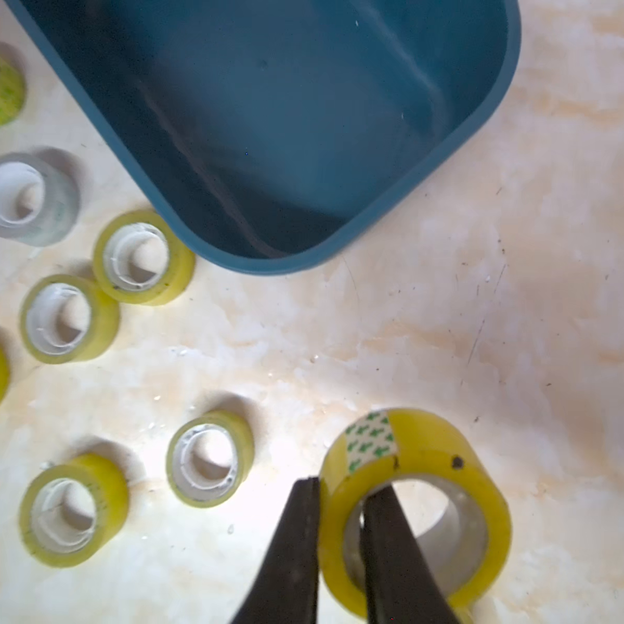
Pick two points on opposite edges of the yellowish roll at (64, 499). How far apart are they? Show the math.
Physical size: about 4.8 cm
Edge pixels: (41, 473), (104, 544)
Size in the image = sqrt((104 - 41)^2 + (544 - 473)^2) = 95 px
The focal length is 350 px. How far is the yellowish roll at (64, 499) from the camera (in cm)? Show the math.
Distance = focal length * physical size / size in the image = 350 * 4.8 / 95 = 17.7 cm
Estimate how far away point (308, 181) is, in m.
0.206
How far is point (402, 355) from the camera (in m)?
0.199
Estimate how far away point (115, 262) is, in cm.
19.6
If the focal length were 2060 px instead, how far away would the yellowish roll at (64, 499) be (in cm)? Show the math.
Distance = focal length * physical size / size in the image = 2060 * 4.8 / 95 = 104.1 cm
